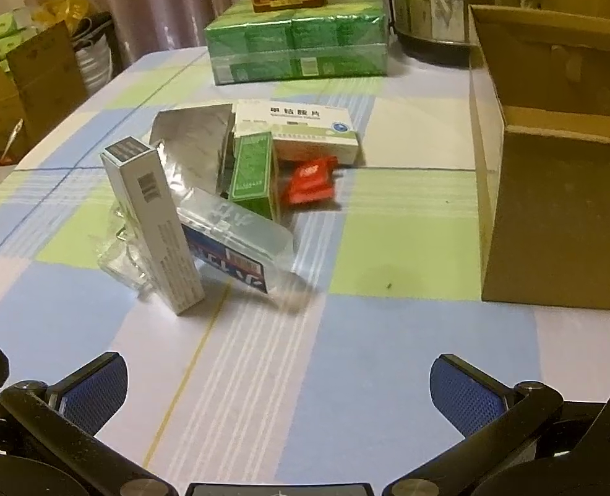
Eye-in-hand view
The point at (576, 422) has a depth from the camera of 7.5 centimetres.
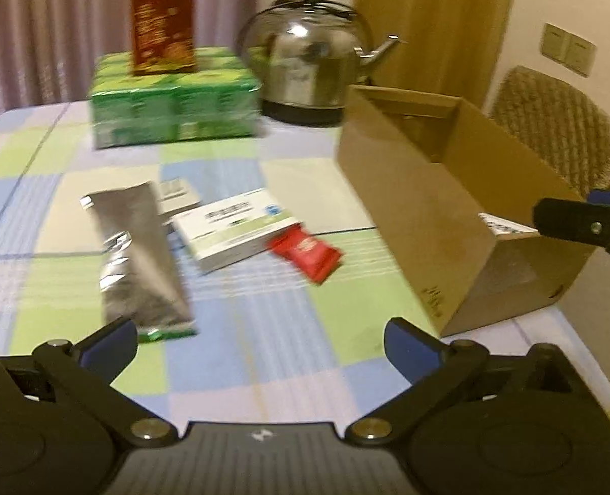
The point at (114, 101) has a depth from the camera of 47.1 centimetres.
